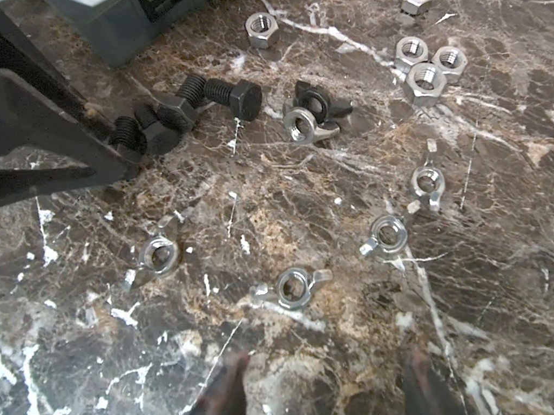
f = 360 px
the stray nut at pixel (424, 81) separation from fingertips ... 192 mm.
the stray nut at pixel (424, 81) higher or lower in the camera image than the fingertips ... Higher.
